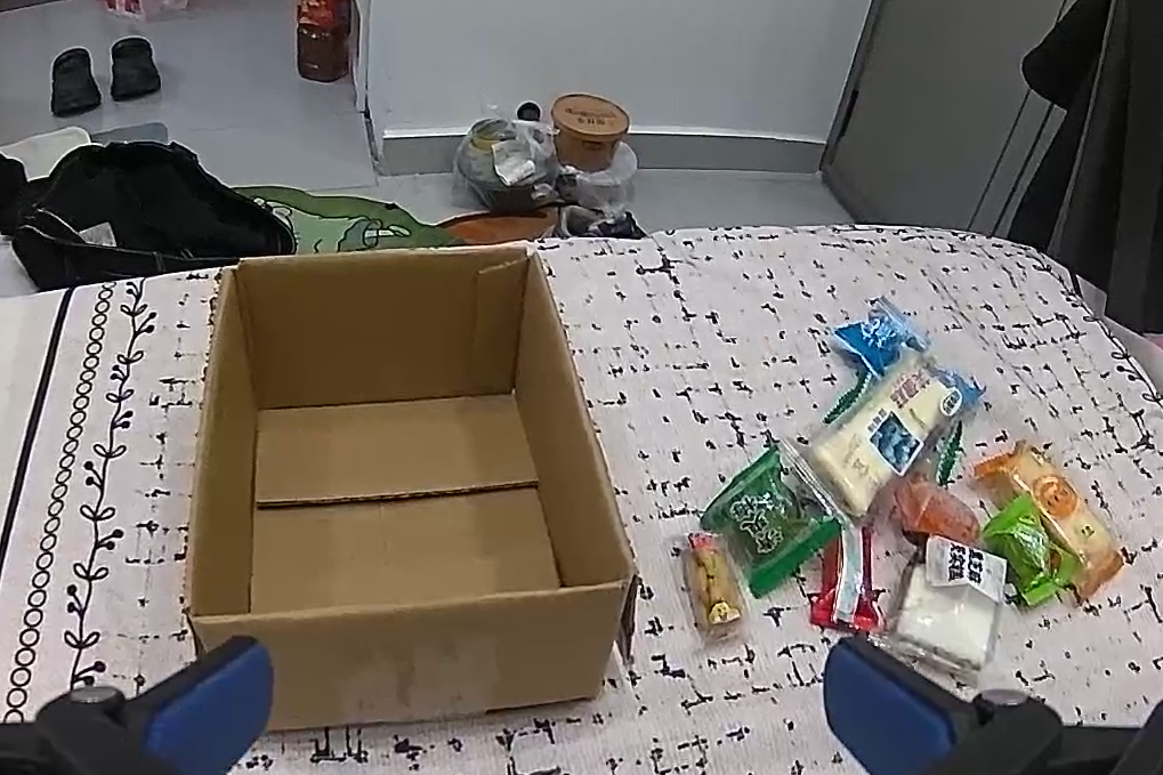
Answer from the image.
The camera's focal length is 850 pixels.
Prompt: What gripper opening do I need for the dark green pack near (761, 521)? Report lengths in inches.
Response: About 2.1in

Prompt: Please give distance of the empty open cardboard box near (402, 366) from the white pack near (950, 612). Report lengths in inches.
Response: About 12.2in

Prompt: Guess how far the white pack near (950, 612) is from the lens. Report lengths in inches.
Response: About 15.1in

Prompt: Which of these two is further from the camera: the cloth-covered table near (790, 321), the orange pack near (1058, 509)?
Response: The cloth-covered table

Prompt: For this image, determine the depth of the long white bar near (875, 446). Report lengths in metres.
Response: About 0.420m

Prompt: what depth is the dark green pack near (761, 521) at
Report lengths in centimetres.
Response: About 40.3cm

